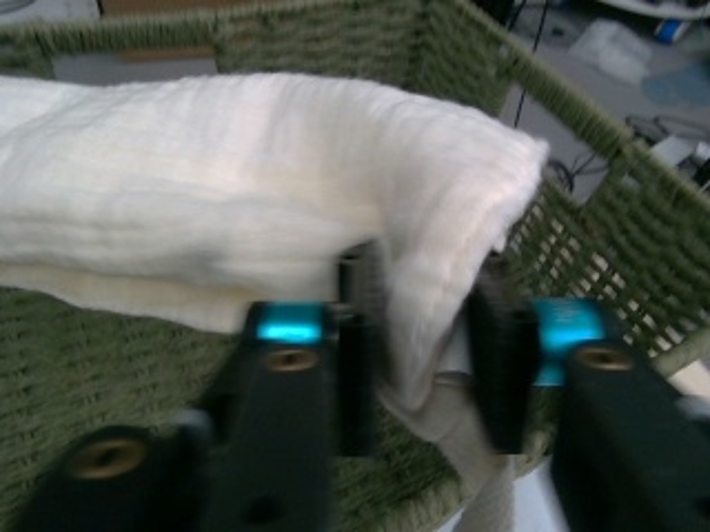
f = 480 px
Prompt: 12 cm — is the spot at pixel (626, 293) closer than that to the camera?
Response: no

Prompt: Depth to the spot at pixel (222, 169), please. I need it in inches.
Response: About 4.9 in from the camera.

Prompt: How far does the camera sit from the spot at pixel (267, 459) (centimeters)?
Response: Depth: 4.9 cm.

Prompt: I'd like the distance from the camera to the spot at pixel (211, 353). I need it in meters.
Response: That's 0.253 m.

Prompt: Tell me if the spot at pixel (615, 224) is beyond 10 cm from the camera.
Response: yes

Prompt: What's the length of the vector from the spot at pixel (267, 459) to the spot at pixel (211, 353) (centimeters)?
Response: It comes to 21.6 cm.

